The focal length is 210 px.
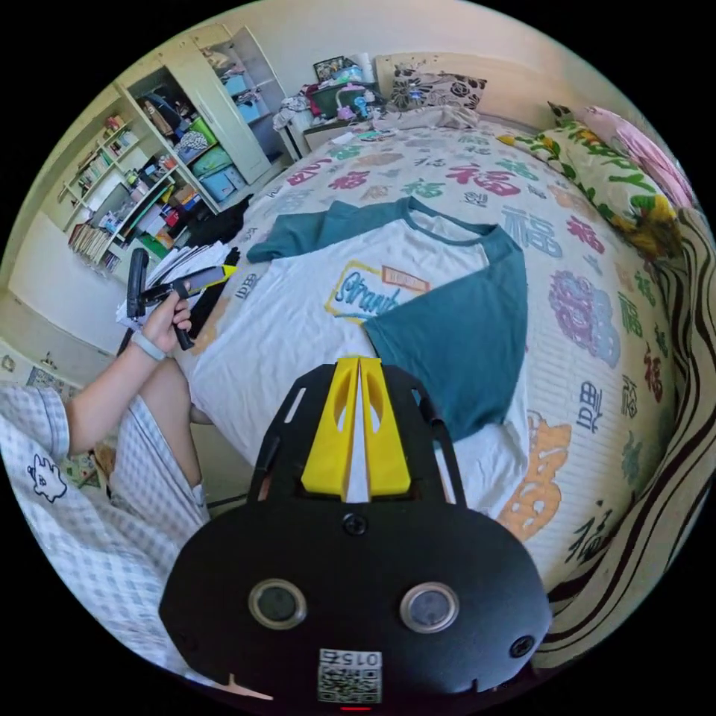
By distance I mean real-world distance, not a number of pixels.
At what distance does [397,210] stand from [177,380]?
1.820 ft

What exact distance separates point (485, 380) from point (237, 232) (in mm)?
692

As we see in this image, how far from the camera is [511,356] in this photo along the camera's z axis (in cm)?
21.1

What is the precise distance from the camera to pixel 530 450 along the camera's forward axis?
0.179 m

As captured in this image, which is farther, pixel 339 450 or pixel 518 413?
pixel 518 413

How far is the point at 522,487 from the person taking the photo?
0.551ft

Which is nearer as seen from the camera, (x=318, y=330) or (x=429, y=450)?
(x=429, y=450)

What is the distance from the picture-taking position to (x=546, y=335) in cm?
20.9

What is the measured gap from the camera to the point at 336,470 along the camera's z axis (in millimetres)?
63

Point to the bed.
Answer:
[597, 358]

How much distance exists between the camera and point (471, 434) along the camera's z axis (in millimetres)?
202

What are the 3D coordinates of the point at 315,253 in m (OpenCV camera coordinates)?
(-0.081, -0.201, 0.347)

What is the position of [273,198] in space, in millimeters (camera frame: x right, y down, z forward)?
(-271, -515, 502)

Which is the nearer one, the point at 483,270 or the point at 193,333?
the point at 483,270

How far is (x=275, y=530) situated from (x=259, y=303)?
37.2 centimetres

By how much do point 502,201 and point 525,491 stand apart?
51.3cm

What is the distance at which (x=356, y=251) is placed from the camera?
0.320 meters

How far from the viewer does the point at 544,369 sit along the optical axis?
7.85 inches
